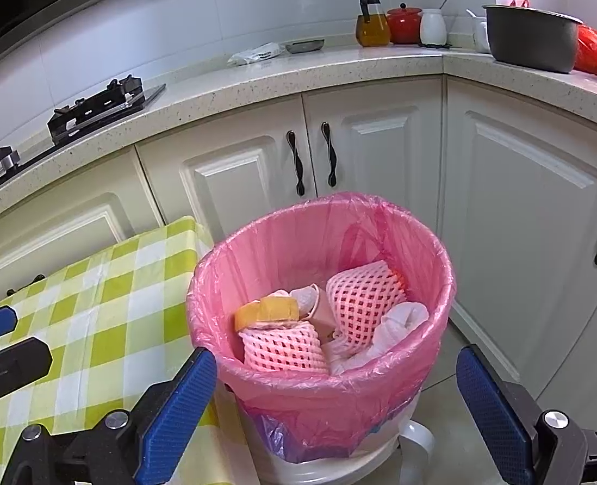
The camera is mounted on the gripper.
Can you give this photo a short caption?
Pink-lined trash bin in a kitchen

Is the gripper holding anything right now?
No, its blue-padded fingers are open and nothing is gripped between them.

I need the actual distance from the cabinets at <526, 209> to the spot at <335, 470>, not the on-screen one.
That's roughly 50.7 cm.

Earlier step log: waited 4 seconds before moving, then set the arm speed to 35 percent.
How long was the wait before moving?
The wait before moving was 4 seconds.

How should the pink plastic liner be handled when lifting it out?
Gather its rim together and lift slowly, since the thin plastic can tear and spill what's inside.

